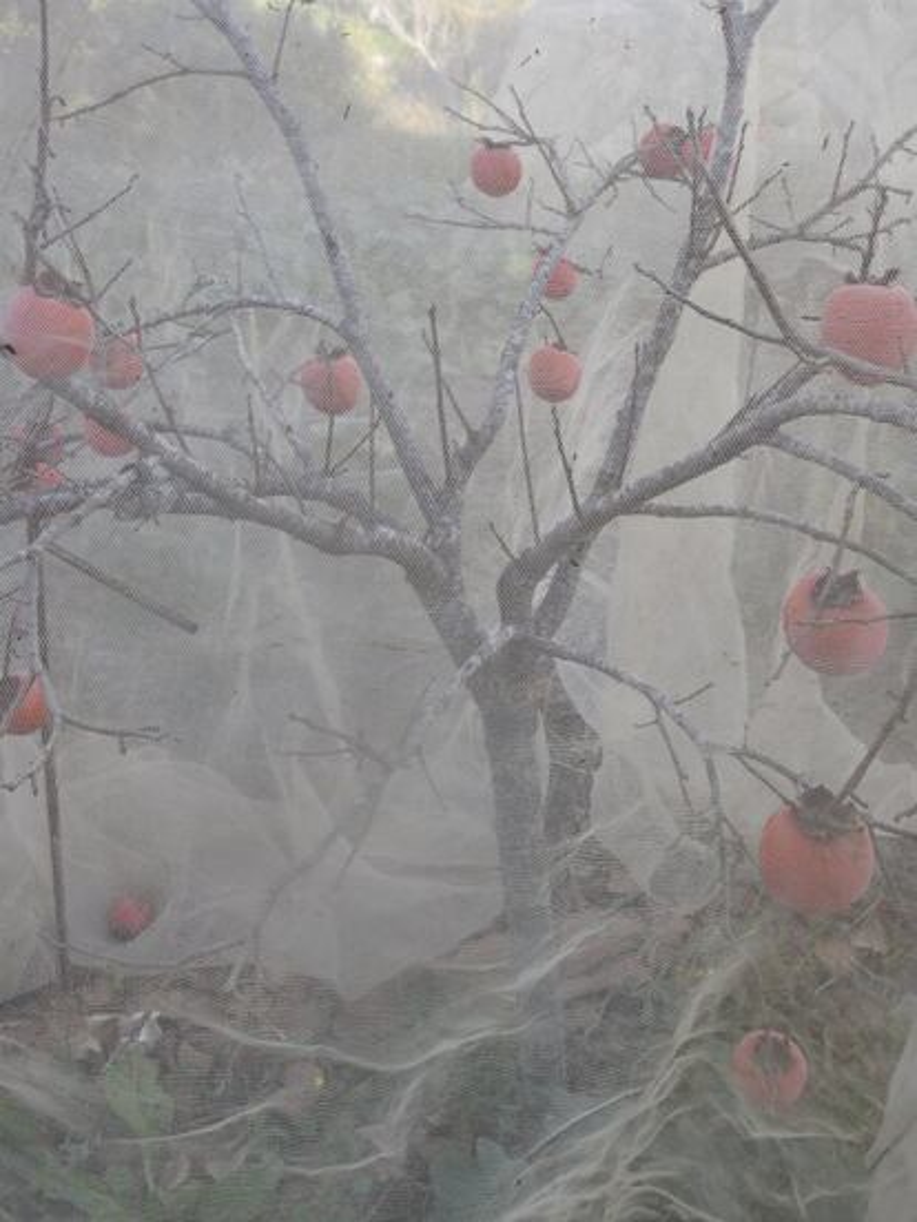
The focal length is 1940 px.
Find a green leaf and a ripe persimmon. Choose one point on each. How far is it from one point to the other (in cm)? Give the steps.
Green leaf: pixel (138, 1094), depth ≈ 158.4 cm
Ripe persimmon: pixel (816, 855), depth ≈ 143.0 cm
Gap in the image plane ≈ 56.7 cm
Depth gap = 158.4 - 143.0 = 15.4 cm
Distance = √(gap in the image plane² + depth gap²) = √(56.7² + 15.4²) = 58.8 cm
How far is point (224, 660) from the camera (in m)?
1.837
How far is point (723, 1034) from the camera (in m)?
1.578
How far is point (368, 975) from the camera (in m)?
1.717
